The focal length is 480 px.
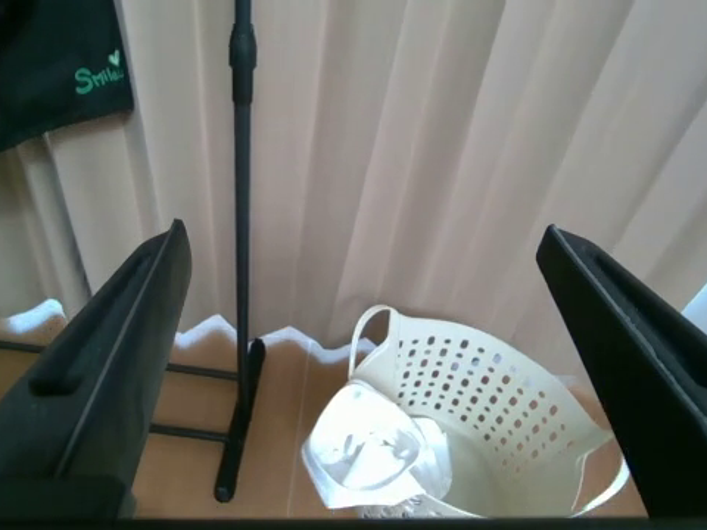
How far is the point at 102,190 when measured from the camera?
988 millimetres

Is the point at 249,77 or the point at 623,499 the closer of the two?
the point at 249,77

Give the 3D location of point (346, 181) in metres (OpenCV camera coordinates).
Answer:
(-0.015, -0.169, 0.969)

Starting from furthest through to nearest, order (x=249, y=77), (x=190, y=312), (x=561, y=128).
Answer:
(x=190, y=312) → (x=561, y=128) → (x=249, y=77)

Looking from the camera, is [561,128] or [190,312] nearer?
[561,128]

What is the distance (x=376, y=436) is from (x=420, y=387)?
35.7 centimetres

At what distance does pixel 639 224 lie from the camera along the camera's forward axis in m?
1.024

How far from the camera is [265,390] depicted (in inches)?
47.06

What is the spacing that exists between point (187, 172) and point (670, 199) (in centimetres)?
99.6

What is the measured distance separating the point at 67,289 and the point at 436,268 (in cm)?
89.0

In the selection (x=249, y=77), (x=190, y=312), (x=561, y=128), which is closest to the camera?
(x=249, y=77)

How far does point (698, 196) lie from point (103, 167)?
1.224m

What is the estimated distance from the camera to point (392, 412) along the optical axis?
807 mm

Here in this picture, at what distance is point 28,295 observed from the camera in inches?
46.91

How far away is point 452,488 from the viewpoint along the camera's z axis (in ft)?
3.467

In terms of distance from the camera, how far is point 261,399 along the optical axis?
1174 millimetres

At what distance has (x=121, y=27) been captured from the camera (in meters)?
0.765

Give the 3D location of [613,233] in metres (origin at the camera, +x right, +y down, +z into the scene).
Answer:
(0.558, -0.068, 1.043)

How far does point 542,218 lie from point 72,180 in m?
0.974

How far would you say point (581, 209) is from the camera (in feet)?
3.296

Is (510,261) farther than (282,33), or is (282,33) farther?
(510,261)

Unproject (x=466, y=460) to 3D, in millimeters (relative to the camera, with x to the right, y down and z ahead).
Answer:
(259, 452, 1108)

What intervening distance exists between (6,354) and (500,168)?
1.243 meters
